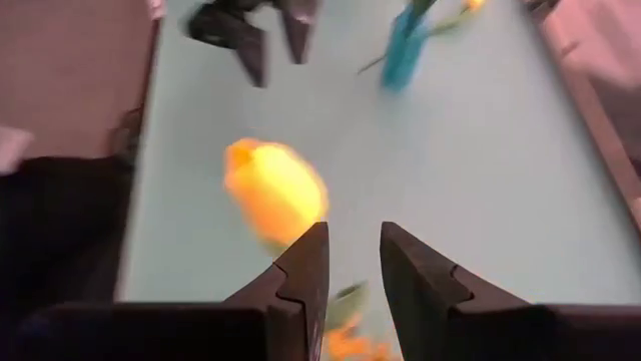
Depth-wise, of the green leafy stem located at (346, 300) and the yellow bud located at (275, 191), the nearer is the yellow bud.
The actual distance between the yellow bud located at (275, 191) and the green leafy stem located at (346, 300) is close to 34 cm.
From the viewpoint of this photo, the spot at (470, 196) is 50 cm away.
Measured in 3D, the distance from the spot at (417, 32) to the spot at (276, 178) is 45 cm.
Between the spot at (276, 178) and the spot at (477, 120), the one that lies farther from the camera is the spot at (477, 120).
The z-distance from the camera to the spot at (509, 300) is 6 cm.
